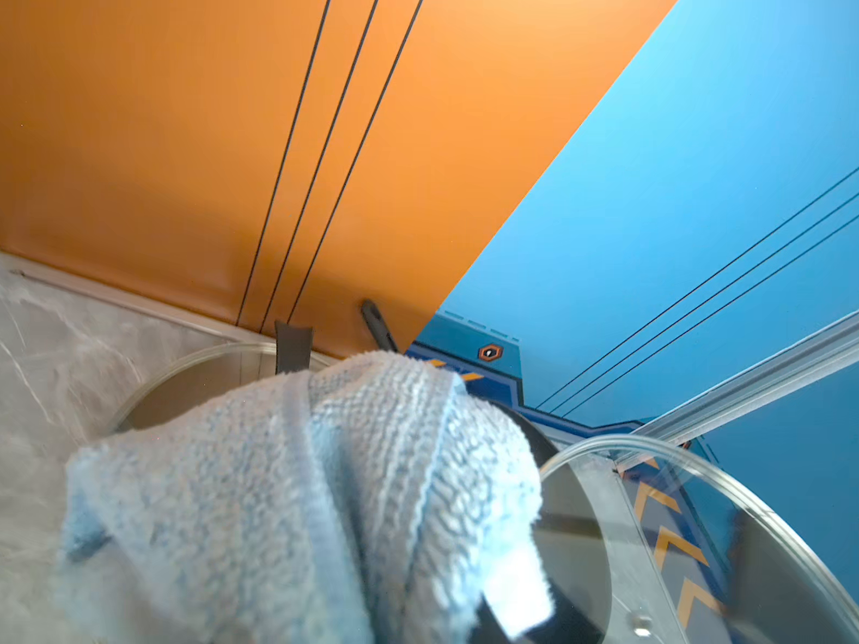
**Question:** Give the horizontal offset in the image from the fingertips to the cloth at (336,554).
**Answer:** left: 0.9cm

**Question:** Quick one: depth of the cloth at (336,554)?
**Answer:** about 6.4cm

